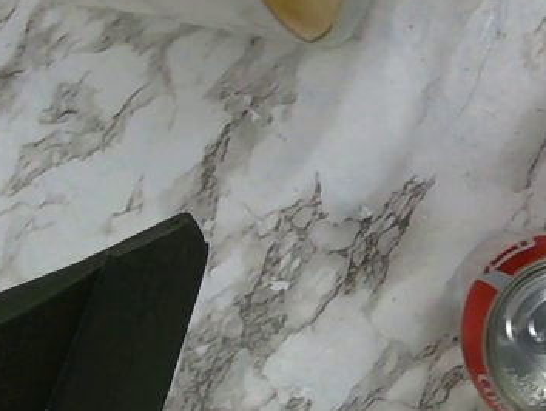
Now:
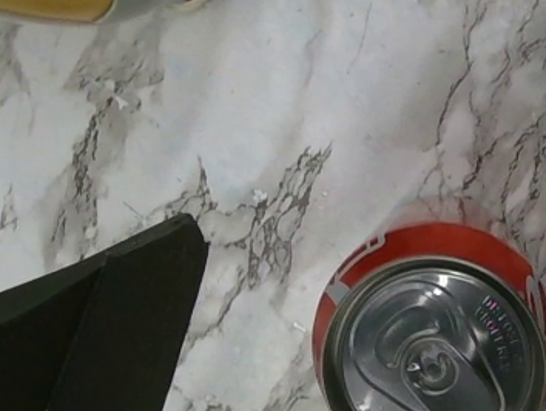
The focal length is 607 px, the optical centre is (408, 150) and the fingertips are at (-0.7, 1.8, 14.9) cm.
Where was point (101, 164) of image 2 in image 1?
[227, 166]
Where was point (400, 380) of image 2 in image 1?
out of view
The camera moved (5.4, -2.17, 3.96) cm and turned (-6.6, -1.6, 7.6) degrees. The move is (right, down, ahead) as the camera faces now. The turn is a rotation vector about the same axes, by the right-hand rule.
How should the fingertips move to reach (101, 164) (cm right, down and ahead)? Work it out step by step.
Same point in image 1: (227, 166)
Lens distortion: small
Corrected for the turn = (227, 166) rotated by (6.6, 1.6, -7.6) degrees = (244, 119)
Disparity in x = 244 - 101 = 143 px
Pixels from centre = 244 - 408 = -164 px
Depth = (focal length * move right - pixels from centre * move ahead) / disparity = (607 * 5.4 - (-164) * 3.96) / 143 = (3277.8 - (-649.44)) / 143 = 3927.24 / 143 = 27.5 cm
Right of the camera ~ -14.1 cm
Down from the camera ~ 0.6 cm
Offset = (right, down, depth) - fingertips = (-14.1, 0.6, 27.5) - (-0.7, 1.8, 14.9) = (-13.4, -1.2, 12.6) cm
Between the fingers? no
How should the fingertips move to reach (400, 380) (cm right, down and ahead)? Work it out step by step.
Same point in image 1: out of view, so can't triangulate
Depth ~ 14.3 cm
Right of the camera = (x - centre x) * depth / focal length = (400 - 408) * 14.3 / 607 = -0.2 cm
Down from the camera = (y - centre y) * depth / focal length = (380 - 150) * 14.3 / 607 = 5.4 cm
Offset = (right, down, depth) - fingertips = (-0.2, 5.4, 14.3) - (-0.7, 1.8, 14.9) = (0.5, 3.6, -0.6) cm
Between the fingers? no
